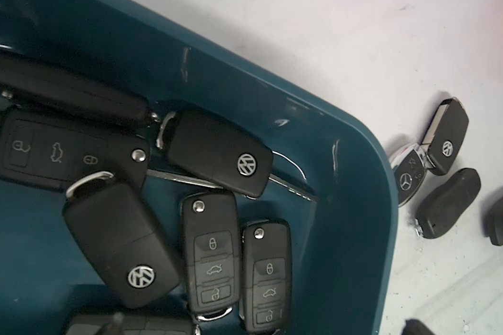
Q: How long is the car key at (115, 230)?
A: The overall length of the car key at (115, 230) works out to 6.5 cm.
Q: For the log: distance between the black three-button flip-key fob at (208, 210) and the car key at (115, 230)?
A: From the black three-button flip-key fob at (208, 210) to the car key at (115, 230) it is 4.7 cm.
